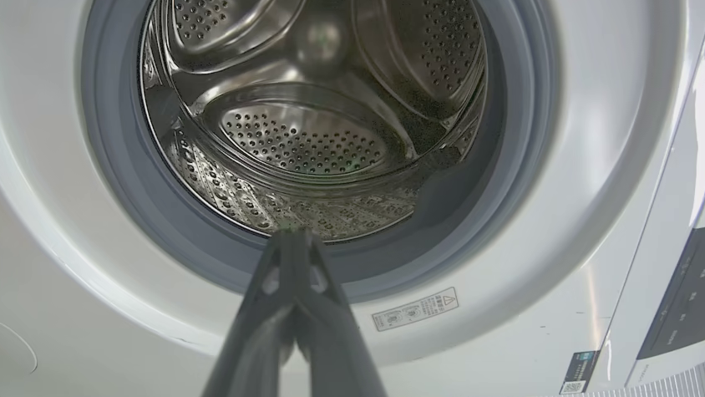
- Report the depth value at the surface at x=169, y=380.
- about 43.5 centimeters
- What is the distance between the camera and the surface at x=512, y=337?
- about 39.6 centimeters
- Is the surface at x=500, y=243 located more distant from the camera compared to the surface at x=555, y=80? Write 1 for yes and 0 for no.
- 1
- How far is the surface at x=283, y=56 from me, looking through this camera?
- about 66.1 centimeters
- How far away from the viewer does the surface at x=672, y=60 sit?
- about 27.7 centimeters
